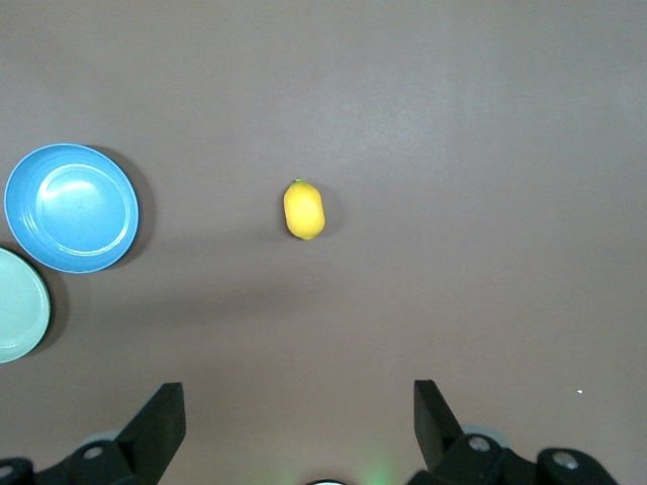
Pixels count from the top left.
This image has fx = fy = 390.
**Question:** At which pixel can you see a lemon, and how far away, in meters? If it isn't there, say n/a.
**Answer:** column 303, row 211, 0.563 meters

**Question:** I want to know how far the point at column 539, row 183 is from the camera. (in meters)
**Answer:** 0.626 meters.

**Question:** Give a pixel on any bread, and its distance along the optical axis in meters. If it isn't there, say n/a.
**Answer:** n/a

